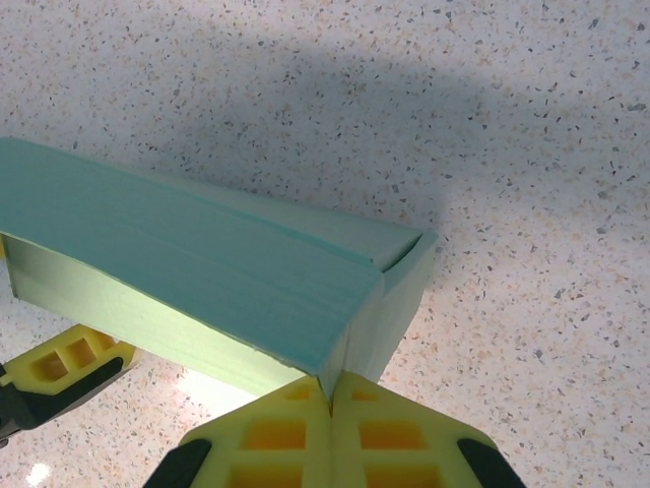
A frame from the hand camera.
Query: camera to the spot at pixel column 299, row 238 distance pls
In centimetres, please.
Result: About 9.4 cm.
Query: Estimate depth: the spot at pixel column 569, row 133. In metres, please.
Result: The spot at pixel column 569, row 133 sits about 0.197 m away.
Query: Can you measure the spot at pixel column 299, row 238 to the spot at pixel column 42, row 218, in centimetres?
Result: They're about 6.0 cm apart.
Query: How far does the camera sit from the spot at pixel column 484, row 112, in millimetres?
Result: It's 207 mm away.
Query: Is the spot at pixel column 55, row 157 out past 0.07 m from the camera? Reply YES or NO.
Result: YES.
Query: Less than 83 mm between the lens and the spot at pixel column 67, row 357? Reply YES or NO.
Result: NO.
